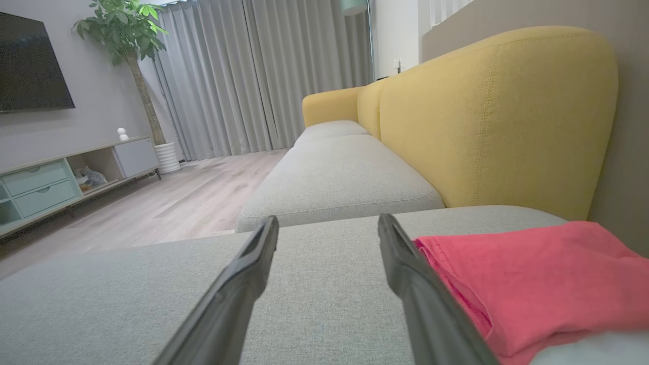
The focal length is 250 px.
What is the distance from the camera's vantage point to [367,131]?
190.9cm

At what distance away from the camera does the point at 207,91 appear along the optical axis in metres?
3.467

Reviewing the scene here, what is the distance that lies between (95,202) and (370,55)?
3534mm

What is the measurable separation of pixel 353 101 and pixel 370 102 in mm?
969

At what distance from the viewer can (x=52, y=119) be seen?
6.667 ft

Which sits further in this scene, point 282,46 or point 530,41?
point 282,46

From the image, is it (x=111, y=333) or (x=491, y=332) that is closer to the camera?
(x=491, y=332)

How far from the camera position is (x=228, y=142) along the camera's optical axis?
3.713 metres

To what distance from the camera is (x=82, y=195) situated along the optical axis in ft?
6.333

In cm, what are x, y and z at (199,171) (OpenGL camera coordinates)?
(-150.9, 37.7, -298.6)

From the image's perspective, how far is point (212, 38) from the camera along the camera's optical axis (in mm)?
3240

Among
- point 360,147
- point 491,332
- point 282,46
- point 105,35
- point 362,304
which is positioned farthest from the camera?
point 282,46

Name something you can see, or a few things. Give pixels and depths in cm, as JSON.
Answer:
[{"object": "yellow backrest", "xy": [486, 116], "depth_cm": 50.7}]

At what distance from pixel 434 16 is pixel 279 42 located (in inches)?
93.42

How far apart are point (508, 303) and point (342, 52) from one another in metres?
3.713

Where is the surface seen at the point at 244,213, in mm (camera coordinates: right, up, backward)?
(-216, -30, -673)

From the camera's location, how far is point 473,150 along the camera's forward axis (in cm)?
54.5

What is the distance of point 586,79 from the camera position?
453 mm
